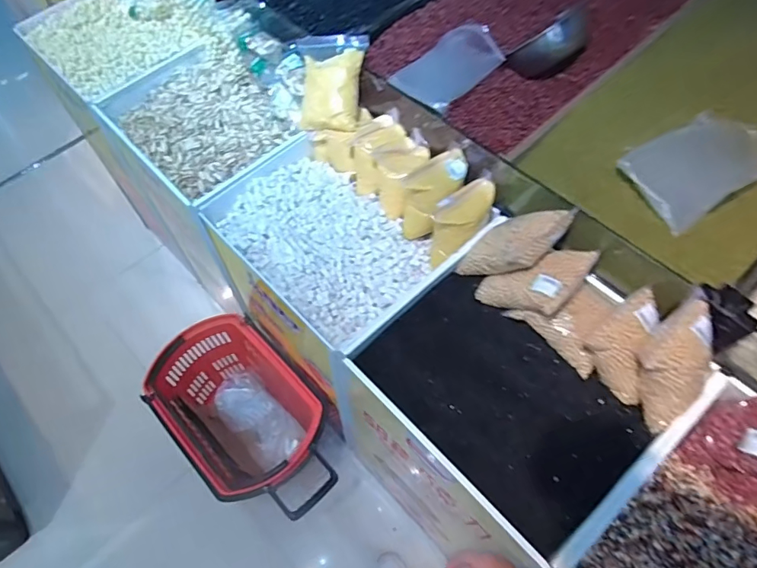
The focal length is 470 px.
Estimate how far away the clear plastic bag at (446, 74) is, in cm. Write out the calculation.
Endpoints: (403, 93), (488, 29)
True span ≈ 19.5 cm
Span in the image = √((488 − 403)² + (93 − 29)²) = 106 px
Depth = focal length × true span ÷ span in the image = 470 × 19.5 ÷ 106 = 86.5 cm
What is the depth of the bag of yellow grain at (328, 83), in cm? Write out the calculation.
Endpoints: (332, 35), (332, 130)
True span ≈ 18.8 cm
Span in the image = 130 − 35 = 95 px
Depth = focal length × true span ÷ span in the image = 470 × 18.8 ÷ 95 = 93.0 cm
